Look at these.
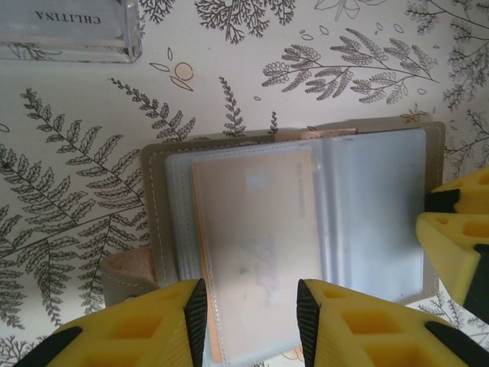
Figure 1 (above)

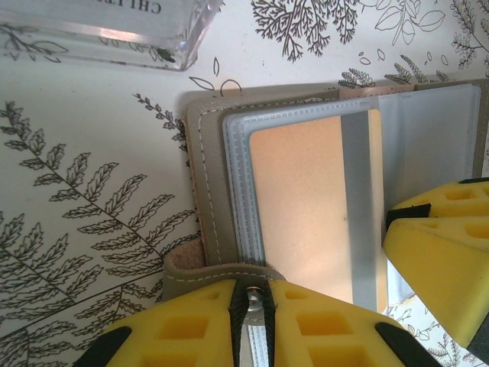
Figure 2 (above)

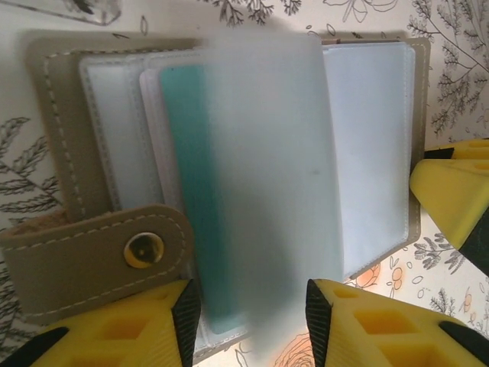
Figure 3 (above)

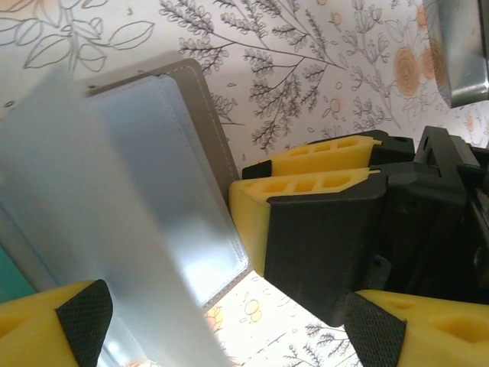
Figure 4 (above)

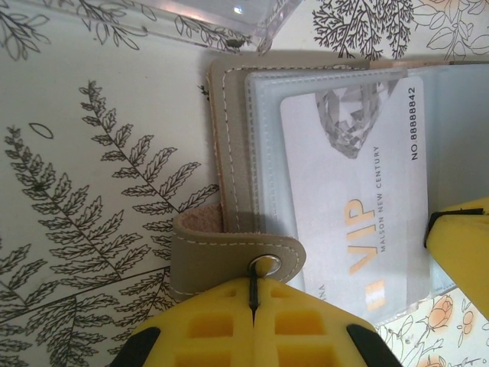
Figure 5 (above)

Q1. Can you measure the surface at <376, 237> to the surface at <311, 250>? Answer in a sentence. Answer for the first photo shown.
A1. The segment joining the surface at <376, 237> and the surface at <311, 250> has a length of 4.0 cm.

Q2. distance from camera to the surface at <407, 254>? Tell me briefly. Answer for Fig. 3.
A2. The depth at the surface at <407, 254> is 16.7 cm.

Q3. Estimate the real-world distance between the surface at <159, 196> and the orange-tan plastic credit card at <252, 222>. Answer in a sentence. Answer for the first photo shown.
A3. The direct distance between the surface at <159, 196> and the orange-tan plastic credit card at <252, 222> works out to 4.0 cm.

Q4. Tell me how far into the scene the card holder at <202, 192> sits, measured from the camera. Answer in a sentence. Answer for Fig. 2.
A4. The photo places the card holder at <202, 192> at a depth of 8.7 cm.

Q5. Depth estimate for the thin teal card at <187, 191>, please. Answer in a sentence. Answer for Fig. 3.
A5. The distance from the camera to the thin teal card at <187, 191> is 8.6 cm.

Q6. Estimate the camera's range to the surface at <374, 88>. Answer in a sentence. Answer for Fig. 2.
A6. The camera sees the surface at <374, 88> at a depth of 12.2 cm.

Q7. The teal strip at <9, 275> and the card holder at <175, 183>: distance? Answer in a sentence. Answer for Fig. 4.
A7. The vector from the teal strip at <9, 275> to the card holder at <175, 183> has a length of 6.3 cm.

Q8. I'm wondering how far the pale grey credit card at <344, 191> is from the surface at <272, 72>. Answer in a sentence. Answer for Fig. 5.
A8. The real-world distance between the surface at <272, 72> and the pale grey credit card at <344, 191> is approximately 4.4 cm.

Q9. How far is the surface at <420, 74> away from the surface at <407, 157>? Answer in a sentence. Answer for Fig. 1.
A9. The distance separating the surface at <420, 74> and the surface at <407, 157> is roughly 5.1 cm.

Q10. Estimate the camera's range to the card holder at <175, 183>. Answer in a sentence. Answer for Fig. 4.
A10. The photo places the card holder at <175, 183> at a depth of 12.1 cm.

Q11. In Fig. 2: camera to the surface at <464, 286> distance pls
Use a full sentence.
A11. The distance between the camera and the surface at <464, 286> comes out to 9.0 cm.

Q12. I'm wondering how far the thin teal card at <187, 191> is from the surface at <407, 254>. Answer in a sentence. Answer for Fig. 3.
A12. Measured point to point, the surface at <407, 254> and the thin teal card at <187, 191> are 14.0 cm apart.

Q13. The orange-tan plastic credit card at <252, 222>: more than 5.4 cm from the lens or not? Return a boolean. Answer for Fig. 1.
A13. true

